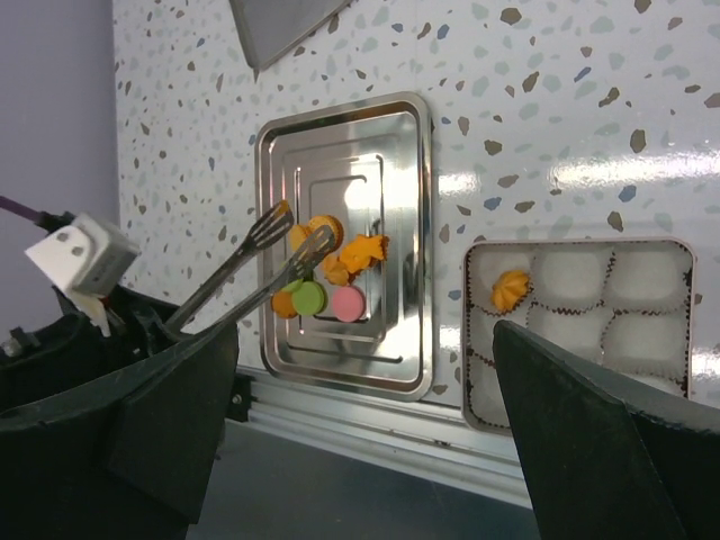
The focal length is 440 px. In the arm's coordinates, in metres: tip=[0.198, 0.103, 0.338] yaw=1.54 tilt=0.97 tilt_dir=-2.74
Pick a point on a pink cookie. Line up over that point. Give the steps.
Pink cookie: pixel (349, 298)
Spot straight below the gripper: (541, 287)
Error right in the picture ≈ -0.225 m
Error up in the picture ≈ -0.021 m
Picture right, in the arm's axes = (cos(yaw), sin(yaw)) = (cos(1.54), sin(1.54)) = (0.031, 1.000)
Picture up, in the arm's axes = (-sin(yaw), cos(yaw)) = (-1.000, 0.031)
Move = error right × picture right + error up × picture up = -0.225 × (0.031, 1.000) + (-0.021) × (-1.000, 0.031) = (0.014, -0.226) m
New position = tip + move = (0.198, 0.103) + (0.014, -0.226) = (0.212, -0.123) m
Distance to move = √(0.014² + (-0.226)²) = 0.226 m
Lined up before the move (within 0.02 m)? 0.226 ≥ 0.02, so no
